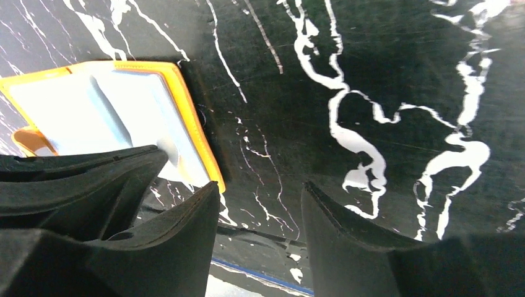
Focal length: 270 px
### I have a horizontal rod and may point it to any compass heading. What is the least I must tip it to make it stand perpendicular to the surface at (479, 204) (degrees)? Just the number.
90

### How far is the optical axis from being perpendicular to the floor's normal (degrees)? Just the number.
41

